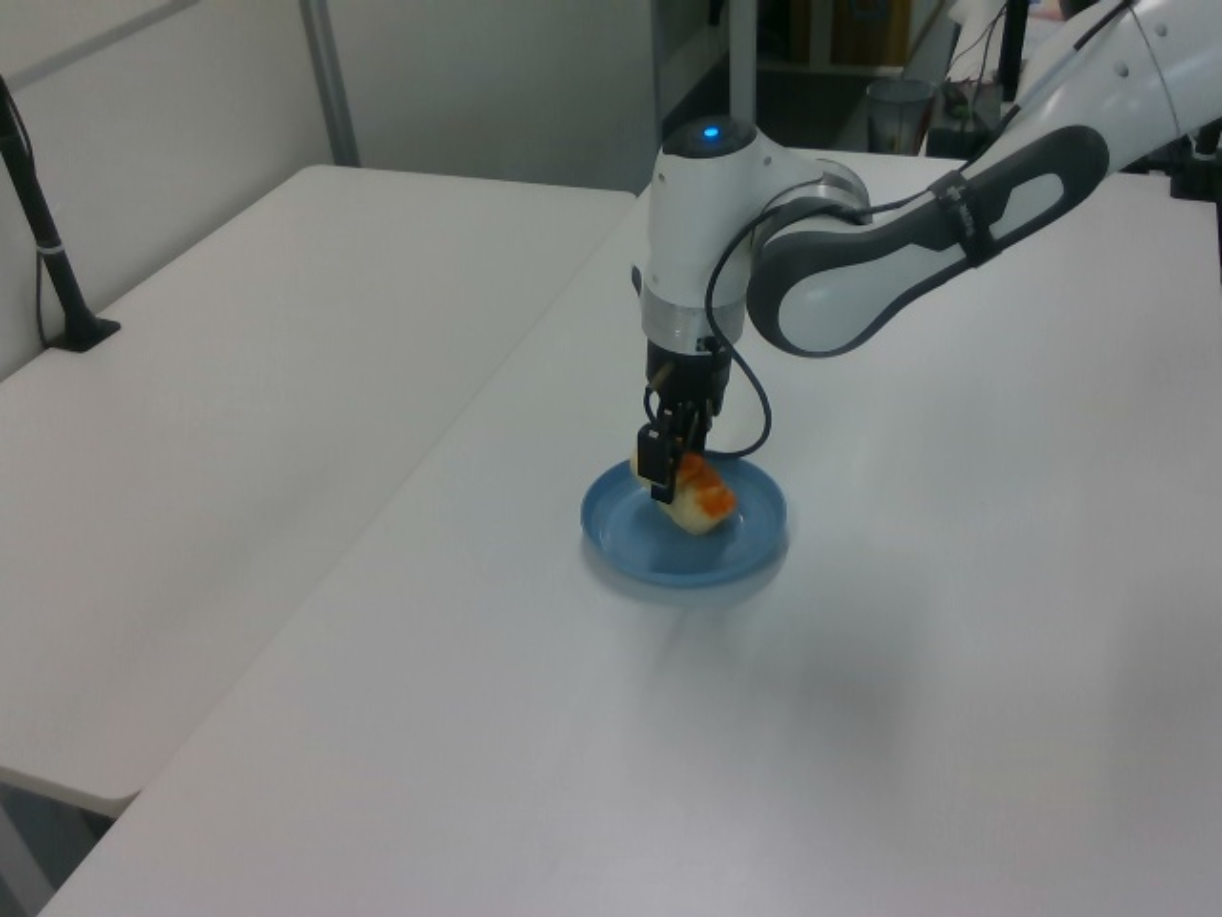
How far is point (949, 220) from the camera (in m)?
0.795
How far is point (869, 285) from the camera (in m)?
0.816
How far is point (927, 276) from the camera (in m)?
0.818
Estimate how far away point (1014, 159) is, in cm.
78.0
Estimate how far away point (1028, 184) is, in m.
0.783
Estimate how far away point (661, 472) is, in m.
1.024
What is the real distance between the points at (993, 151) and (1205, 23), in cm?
15.0
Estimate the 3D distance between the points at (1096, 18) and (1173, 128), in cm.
9.2
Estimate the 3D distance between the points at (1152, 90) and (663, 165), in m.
0.337
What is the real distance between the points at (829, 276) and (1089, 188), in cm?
18.3
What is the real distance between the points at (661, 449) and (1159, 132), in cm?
44.5
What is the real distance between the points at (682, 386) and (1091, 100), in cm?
38.1
